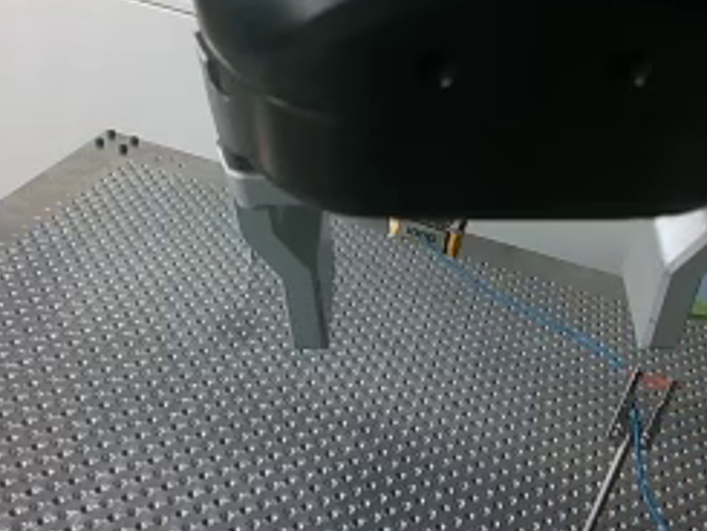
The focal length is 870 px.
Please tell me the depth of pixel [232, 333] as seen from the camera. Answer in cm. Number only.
81.7
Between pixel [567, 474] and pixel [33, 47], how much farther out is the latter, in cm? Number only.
90.9
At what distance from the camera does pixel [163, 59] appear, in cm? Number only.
157.5
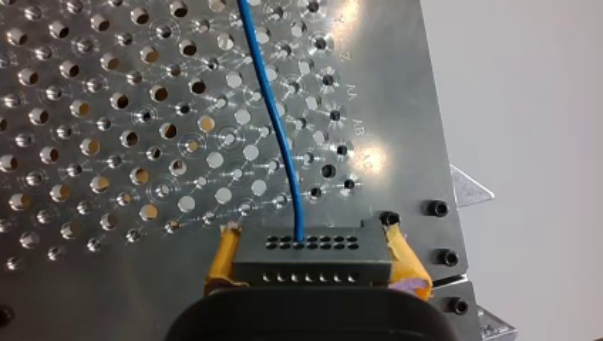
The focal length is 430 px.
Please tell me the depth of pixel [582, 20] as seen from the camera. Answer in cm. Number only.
28.7
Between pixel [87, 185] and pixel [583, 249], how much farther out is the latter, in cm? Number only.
8.3
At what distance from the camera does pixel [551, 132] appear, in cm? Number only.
29.0
